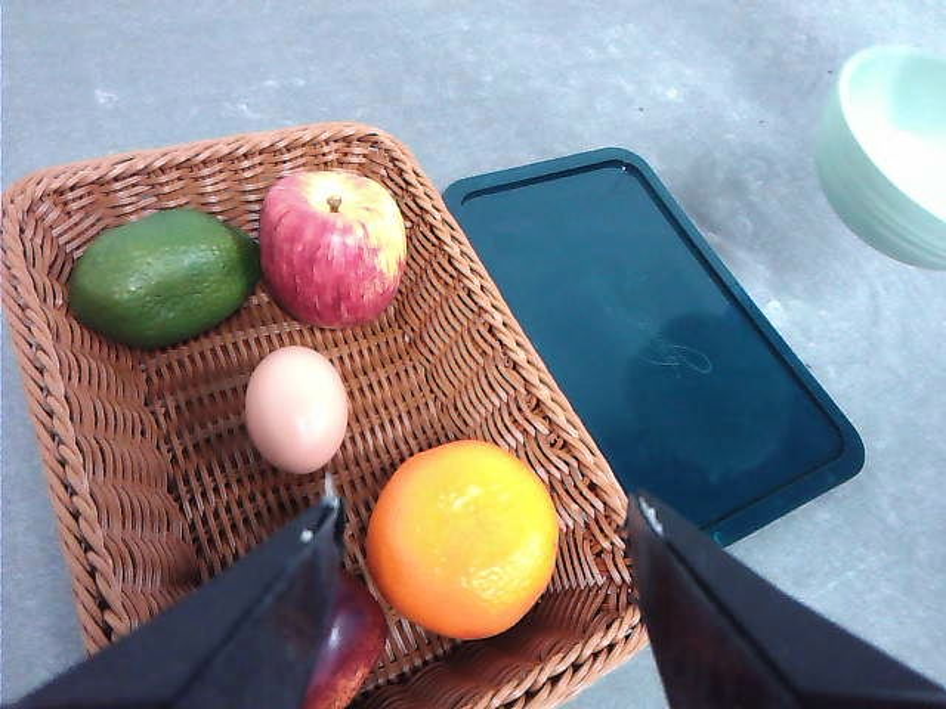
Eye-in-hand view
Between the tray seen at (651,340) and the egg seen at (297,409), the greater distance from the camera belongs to the tray.
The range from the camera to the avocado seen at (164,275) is 30cm.
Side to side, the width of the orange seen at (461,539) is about 7cm.
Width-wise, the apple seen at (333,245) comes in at 7cm.
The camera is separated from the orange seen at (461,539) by 25cm.
